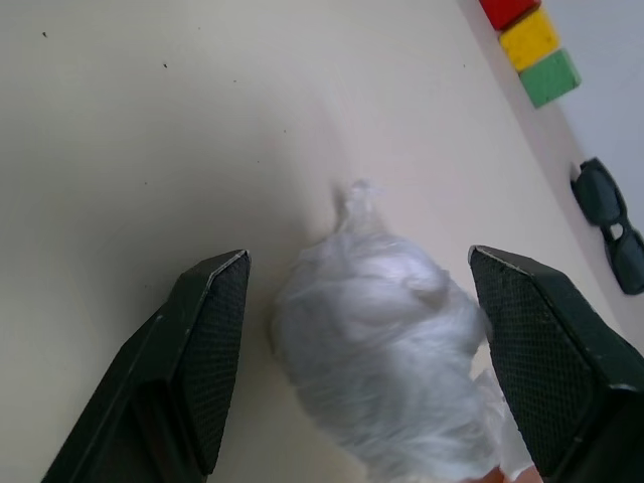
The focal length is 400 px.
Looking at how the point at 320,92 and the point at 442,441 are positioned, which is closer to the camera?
the point at 442,441

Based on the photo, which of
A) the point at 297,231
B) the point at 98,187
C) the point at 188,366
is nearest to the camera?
the point at 188,366

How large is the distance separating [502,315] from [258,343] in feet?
0.176

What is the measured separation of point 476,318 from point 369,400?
31mm

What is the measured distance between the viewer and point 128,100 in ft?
0.329

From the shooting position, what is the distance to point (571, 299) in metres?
0.068

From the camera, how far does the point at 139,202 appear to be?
0.303ft

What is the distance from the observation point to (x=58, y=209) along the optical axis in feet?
0.265

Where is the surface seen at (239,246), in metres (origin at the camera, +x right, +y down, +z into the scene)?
(-0.020, 0.001, 0.105)

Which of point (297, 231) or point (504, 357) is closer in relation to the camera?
point (504, 357)

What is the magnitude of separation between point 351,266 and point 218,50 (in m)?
0.087

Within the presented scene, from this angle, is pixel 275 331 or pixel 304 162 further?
pixel 304 162

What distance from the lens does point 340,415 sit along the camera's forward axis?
81mm

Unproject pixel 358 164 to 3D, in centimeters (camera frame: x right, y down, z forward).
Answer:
(1.6, -3.0, 15.7)

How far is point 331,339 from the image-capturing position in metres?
0.083

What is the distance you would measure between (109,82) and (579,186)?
46.0cm

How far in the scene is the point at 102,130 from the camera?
0.093 metres

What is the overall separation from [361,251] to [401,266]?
0.033ft

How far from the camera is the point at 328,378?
8.2 cm

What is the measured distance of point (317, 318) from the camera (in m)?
0.087

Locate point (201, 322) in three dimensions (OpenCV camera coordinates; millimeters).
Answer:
(-20, 14, 69)

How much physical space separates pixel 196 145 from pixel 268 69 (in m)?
0.051

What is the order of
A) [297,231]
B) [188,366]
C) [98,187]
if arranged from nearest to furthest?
[188,366] → [98,187] → [297,231]
